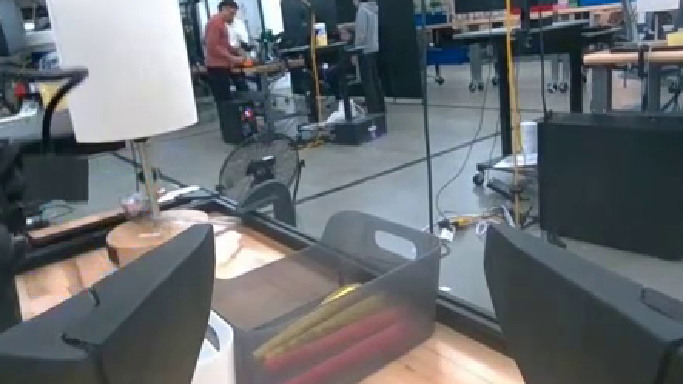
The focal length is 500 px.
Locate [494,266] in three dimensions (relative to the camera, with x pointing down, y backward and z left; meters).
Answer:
(0.015, -0.108, -0.032)

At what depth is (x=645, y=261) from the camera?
2193 mm

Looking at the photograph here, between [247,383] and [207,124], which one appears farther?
[207,124]

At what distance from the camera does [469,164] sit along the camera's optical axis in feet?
11.92

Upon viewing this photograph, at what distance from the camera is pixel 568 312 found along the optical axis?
0.272 feet

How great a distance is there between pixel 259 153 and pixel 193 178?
0.64m

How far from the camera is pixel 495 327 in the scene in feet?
1.40

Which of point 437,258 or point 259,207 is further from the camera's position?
point 259,207

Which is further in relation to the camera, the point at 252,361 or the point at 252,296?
the point at 252,296

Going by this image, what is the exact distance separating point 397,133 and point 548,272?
4.73 metres

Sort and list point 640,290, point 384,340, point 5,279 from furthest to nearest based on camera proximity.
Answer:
1. point 384,340
2. point 5,279
3. point 640,290

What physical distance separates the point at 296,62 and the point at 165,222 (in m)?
4.26

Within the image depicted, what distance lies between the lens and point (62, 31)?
1.862 ft

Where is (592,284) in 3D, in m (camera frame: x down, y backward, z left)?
(0.014, -0.081, -0.039)

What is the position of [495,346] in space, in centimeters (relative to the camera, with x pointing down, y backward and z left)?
(12.5, -42.6, -12.5)

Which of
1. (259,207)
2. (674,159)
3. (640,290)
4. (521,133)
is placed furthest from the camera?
(521,133)

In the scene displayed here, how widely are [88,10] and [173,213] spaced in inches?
11.54

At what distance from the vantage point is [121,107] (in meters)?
0.58

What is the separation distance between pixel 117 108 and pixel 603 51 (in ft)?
7.91

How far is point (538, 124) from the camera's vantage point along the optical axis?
228.5cm

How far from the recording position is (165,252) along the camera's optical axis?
87 millimetres

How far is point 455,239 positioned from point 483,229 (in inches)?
7.11

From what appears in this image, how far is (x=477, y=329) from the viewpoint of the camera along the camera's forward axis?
43.9 cm
